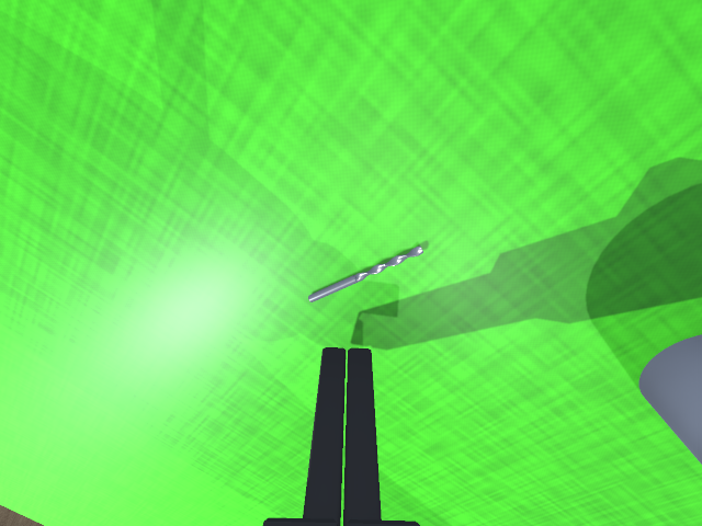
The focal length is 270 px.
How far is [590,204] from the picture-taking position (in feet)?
0.351

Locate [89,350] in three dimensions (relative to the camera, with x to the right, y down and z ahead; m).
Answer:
(-0.175, 0.058, 0.179)

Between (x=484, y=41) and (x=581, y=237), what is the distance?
0.281 ft

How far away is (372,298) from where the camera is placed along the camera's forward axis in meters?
0.137

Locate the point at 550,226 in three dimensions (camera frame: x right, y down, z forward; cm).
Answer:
(8.3, -1.5, 11.2)

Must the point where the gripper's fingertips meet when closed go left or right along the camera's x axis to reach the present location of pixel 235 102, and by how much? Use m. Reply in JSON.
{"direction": "left", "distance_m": 0.044}

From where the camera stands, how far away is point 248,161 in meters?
0.116

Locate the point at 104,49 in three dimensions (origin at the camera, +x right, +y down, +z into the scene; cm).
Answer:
(-9.7, -8.4, 10.6)

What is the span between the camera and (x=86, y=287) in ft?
0.515

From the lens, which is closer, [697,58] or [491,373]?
[697,58]

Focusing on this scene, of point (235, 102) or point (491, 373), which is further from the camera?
point (491, 373)

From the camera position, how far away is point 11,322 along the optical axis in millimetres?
177

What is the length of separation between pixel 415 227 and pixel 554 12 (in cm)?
8.1

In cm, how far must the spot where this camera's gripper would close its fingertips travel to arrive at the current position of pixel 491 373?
8.1

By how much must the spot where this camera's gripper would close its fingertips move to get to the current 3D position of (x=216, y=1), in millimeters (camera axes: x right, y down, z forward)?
(-46, -142, -43)

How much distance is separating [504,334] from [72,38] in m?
0.227

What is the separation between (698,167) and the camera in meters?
0.098

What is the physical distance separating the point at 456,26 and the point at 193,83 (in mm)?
100

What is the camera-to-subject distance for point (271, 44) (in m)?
0.098

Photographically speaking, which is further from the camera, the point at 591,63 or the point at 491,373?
the point at 491,373

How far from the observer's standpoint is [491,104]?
0.098 m

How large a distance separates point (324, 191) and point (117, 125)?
9.4 cm

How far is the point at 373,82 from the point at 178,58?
0.076 meters

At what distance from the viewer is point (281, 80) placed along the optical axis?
0.336 feet
